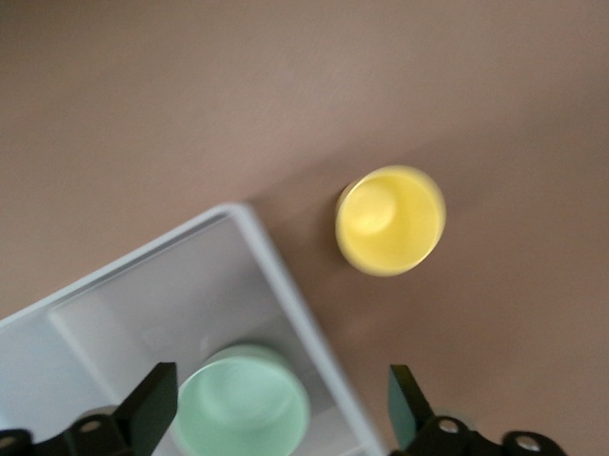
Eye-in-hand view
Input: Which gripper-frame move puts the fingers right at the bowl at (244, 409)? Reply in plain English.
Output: 5.6cm to the left, 14.2cm down and 20.6cm forward, gripper frame.
